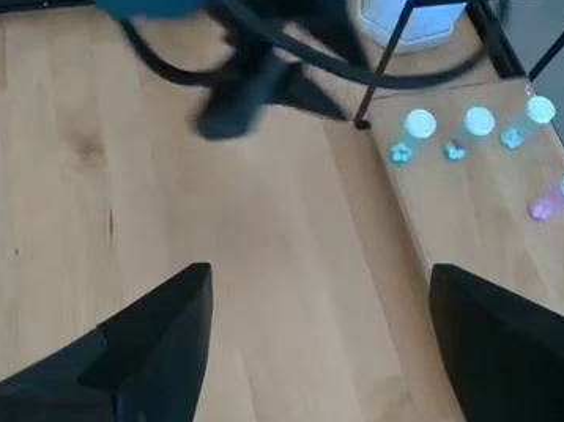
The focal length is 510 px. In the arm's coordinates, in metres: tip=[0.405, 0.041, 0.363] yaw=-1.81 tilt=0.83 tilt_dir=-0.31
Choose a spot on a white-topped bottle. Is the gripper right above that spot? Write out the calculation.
White-topped bottle: pixel (478, 123)
Going straight down, the gripper lands at: (251, 411)
Gap right in the image ~ 0.199 m
Gap up in the image ~ 0.236 m
Image right, in the arm's axes = (cos(yaw), sin(yaw)) = (cos(-1.81), sin(-1.81)) = (-0.237, -0.972)
Image up, in the arm's axes = (-sin(yaw), cos(yaw)) = (0.972, -0.237)
Move = gap right * image right + gap up * image up = 0.199 * (-0.237, -0.972) + 0.236 * (0.972, -0.237) = (0.182, -0.249) m
New position = tip + move = (0.405, 0.041) + (0.182, -0.249) = (0.587, -0.208) m
Length of the move = sqrt(0.182**2 + (-0.249)**2) = 0.308 m
Lined up (within 0.02 m)? 0.308 >= 0.02, so no
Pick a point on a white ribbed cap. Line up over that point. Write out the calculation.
White ribbed cap: pixel (421, 123)
Going straight down, the gripper lands at: (251, 411)
Gap right in the image ~ 0.145 m
Gap up in the image ~ 0.232 m
Image right, in the arm's axes = (cos(yaw), sin(yaw)) = (cos(-1.81), sin(-1.81)) = (-0.237, -0.972)
Image up, in the arm's axes = (-sin(yaw), cos(yaw)) = (0.972, -0.237)
Move = gap right * image right + gap up * image up = 0.145 * (-0.237, -0.972) + 0.232 * (0.972, -0.237) = (0.191, -0.196) m
New position = tip + move = (0.405, 0.041) + (0.191, -0.196) = (0.596, -0.155) m
Length of the move = sqrt(0.191**2 + (-0.196)**2) = 0.274 m
Lined up to begin with (within 0.02 m)? 0.274 >= 0.02, so no
